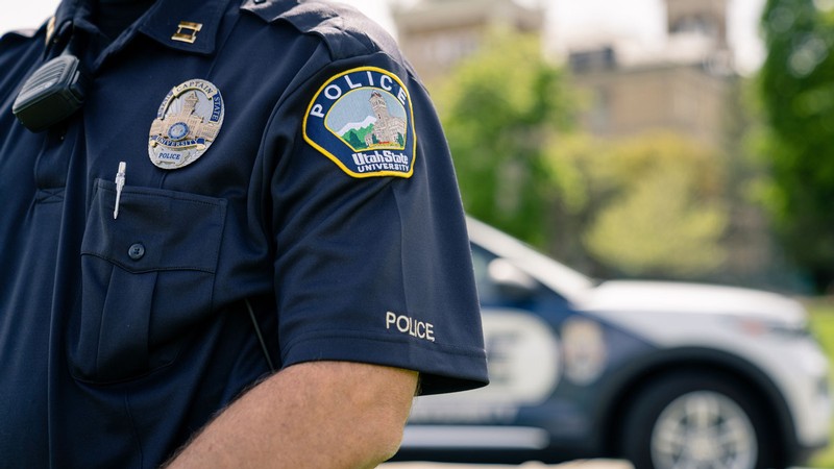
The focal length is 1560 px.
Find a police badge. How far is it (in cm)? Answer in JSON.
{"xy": [186, 124], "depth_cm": 123.5}
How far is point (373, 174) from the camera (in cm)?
118.2
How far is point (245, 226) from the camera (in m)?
1.220
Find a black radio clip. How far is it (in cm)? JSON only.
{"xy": [51, 94], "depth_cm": 129.3}
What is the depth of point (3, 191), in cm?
133.3
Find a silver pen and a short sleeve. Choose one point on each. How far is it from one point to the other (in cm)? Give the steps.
Silver pen: at (119, 187), depth ~ 123.5 cm
Short sleeve: at (371, 228), depth ~ 116.8 cm
Difference across the image ~ 20.5 cm
Depth difference = 123.5 - 116.8 = 6.7 cm
Total distance = sqrt(difference across the image**2 + depth difference**2) = sqrt(20.5**2 + 6.7**2) = 21.6 cm
